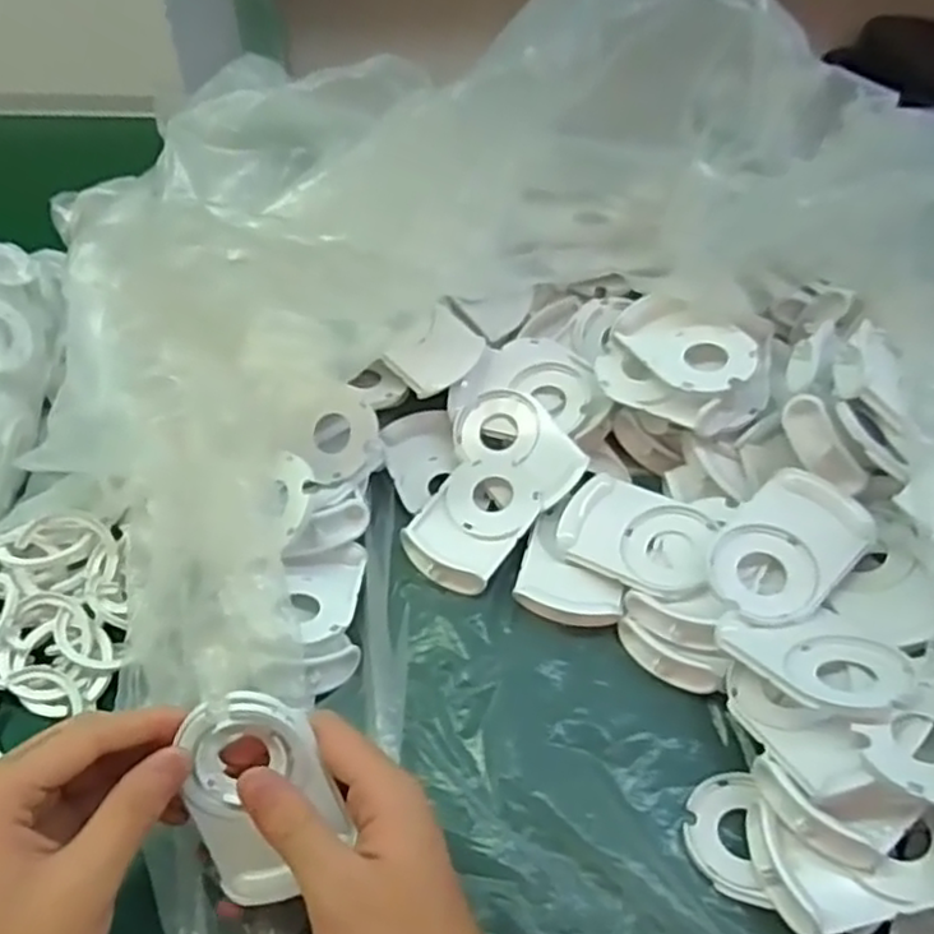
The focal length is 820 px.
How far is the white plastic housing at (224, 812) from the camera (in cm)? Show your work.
Edge pixels: (216, 701), (299, 895)
Real size ≈ 8.4 cm
Size in the image = √((299 − 216)² + (895 − 701)²) = 211 px
Distance = focal length × real size ÷ size in the image = 820 × 8.4 ÷ 211 = 32.6 cm
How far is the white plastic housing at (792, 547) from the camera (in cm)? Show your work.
Edge pixels: (835, 487), (729, 605)
Real size ≈ 7.8 cm
Size in the image = √((835 − 729)² + (605 − 487)²) = 159 px
Distance = focal length × real size ÷ size in the image = 820 × 7.8 ÷ 159 = 40.2 cm
